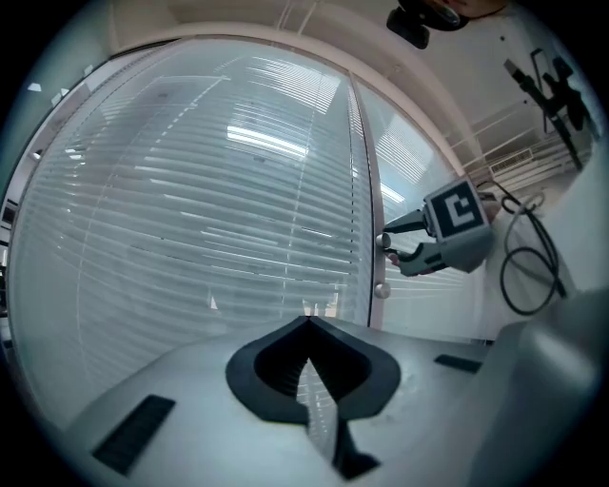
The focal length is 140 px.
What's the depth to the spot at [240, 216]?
around 21.9 centimetres
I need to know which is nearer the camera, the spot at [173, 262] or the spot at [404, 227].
the spot at [173, 262]
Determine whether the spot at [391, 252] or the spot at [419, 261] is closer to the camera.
the spot at [419, 261]
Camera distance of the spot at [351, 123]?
around 38.7 centimetres
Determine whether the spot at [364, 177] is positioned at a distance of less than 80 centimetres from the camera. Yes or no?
yes
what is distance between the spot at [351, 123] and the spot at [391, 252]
around 44.9 centimetres
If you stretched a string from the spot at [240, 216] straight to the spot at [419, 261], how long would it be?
around 26.0 centimetres
